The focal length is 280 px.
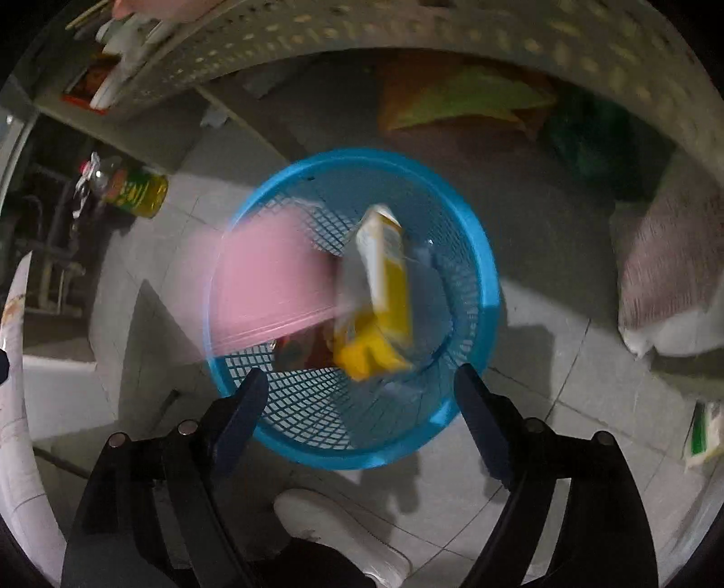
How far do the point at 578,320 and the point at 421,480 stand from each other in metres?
0.311

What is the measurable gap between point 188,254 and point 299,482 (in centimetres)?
57.6

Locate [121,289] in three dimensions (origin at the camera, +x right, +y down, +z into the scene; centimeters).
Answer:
(-89.4, -3.9, 76.9)

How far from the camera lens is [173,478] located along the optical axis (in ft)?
0.159

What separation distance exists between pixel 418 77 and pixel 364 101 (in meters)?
0.209

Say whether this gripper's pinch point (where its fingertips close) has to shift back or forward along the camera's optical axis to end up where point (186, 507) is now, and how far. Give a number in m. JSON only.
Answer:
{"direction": "back", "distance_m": 0.088}

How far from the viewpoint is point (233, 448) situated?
74 mm

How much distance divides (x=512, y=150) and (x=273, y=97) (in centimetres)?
59.5

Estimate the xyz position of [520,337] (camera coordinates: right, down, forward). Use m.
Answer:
(0.208, 0.049, 0.314)

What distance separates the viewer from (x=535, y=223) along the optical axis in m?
0.321

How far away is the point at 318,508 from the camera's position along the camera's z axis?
1.115ft

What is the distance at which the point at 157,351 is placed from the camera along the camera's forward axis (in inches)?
23.64

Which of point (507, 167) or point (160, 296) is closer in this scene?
point (507, 167)

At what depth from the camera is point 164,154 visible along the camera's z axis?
25.19 inches

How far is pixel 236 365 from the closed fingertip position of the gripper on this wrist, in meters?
0.137

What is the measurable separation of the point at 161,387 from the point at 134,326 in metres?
0.272

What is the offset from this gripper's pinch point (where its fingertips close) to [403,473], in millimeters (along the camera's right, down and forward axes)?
(65, 216, 214)

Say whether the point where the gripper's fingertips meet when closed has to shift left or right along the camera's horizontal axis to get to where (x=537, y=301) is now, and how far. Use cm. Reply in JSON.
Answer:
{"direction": "right", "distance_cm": 23.2}

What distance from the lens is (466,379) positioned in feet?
0.322

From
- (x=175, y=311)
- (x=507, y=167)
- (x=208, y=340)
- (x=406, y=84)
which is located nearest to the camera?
(x=208, y=340)

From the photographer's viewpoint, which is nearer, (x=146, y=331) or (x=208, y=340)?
(x=208, y=340)

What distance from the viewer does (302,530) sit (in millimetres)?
327

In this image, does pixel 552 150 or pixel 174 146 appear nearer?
pixel 552 150

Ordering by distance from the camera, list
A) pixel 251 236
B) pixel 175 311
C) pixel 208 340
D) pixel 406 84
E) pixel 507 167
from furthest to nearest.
pixel 175 311 → pixel 507 167 → pixel 406 84 → pixel 251 236 → pixel 208 340

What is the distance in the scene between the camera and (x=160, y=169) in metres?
0.666

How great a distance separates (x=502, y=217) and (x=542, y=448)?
1.156ft

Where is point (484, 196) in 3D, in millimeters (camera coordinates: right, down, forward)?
(182, -149, 353)
